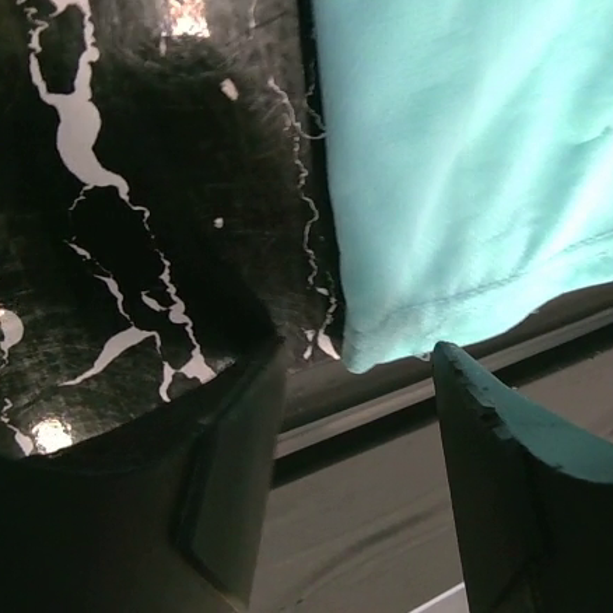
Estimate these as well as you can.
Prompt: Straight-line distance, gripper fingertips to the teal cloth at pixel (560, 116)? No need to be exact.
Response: 0.08 m.

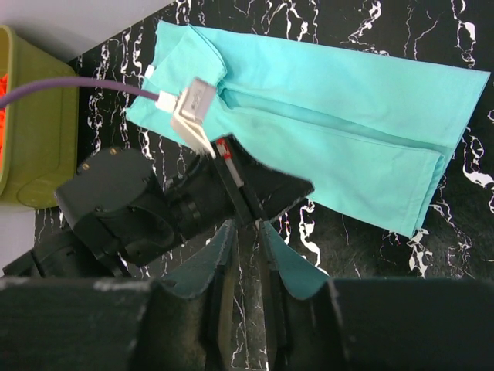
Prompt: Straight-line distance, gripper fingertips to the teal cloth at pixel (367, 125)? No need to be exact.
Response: 0.33 m.

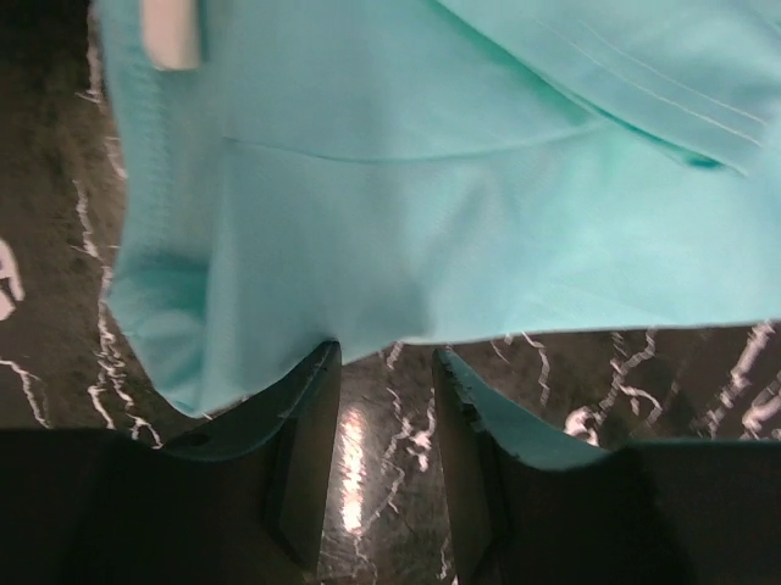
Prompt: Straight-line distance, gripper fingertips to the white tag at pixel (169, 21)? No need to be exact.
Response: 0.11 m.

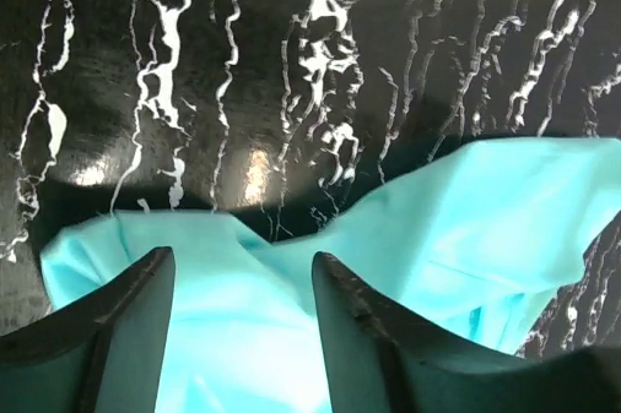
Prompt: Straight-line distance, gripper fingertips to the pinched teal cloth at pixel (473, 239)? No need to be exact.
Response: 0.29 m.

